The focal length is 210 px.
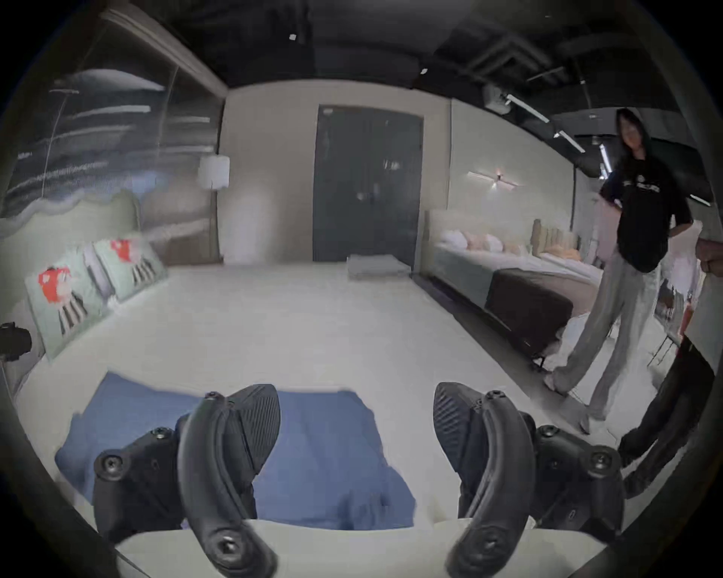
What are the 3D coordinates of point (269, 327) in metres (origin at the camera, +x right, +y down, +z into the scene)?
(-0.264, 0.108, 0.575)

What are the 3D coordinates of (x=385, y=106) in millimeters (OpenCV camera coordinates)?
(323, -2518, 2218)

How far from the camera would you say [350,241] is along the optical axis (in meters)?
2.858

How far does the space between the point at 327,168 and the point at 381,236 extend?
1.183 meters

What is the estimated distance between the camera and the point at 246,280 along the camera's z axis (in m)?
0.943

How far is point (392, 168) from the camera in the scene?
2.567 metres

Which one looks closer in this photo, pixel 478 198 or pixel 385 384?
pixel 385 384

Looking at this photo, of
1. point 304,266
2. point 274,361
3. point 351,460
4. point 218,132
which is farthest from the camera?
point 218,132

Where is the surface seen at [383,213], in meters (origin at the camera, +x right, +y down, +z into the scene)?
(0.299, -1.042, 2.783)

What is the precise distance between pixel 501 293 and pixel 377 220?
74.40 inches

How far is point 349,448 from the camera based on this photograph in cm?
26.7

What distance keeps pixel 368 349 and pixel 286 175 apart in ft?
8.841

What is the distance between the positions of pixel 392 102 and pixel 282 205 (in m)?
2.106

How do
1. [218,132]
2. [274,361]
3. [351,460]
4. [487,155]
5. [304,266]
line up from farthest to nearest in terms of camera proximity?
[487,155]
[218,132]
[304,266]
[274,361]
[351,460]

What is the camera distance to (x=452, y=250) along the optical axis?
2326 millimetres

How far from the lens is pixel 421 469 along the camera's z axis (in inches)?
9.29

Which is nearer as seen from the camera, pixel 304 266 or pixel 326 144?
pixel 304 266

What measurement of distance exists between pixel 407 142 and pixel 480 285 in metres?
2.167

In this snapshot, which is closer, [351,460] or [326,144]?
[351,460]

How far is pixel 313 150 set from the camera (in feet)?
7.707

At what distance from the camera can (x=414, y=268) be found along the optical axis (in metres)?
3.119

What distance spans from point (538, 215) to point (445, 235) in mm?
2377

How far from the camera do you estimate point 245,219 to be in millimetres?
2512
